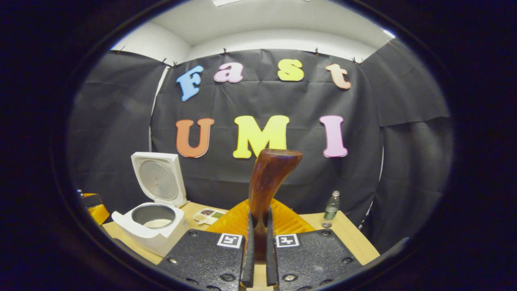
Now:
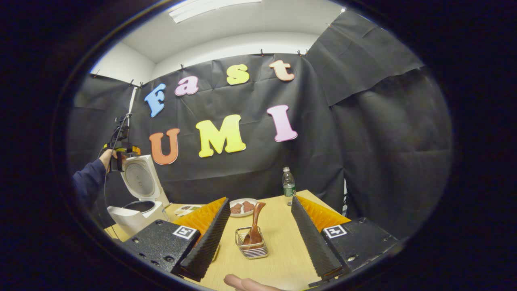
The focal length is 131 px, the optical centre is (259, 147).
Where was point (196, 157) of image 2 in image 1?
[229, 156]
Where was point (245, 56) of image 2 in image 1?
[299, 52]
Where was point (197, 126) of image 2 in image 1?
[236, 120]
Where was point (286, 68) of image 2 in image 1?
[343, 75]
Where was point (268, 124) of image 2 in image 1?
[319, 134]
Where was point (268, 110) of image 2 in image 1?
[321, 119]
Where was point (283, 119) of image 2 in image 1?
[336, 132]
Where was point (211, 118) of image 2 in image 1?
[254, 114]
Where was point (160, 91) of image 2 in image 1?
[196, 74]
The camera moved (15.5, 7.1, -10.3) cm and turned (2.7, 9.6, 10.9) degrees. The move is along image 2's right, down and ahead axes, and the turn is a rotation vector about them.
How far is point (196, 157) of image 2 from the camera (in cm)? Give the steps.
Same point in image 1: (229, 156)
Lens distortion: too large to triangulate
Estimated depth ≈ 85.7 cm
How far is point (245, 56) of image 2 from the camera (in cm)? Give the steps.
Same point in image 1: (299, 52)
Lens distortion: too large to triangulate
Estimated depth ≈ 89.8 cm
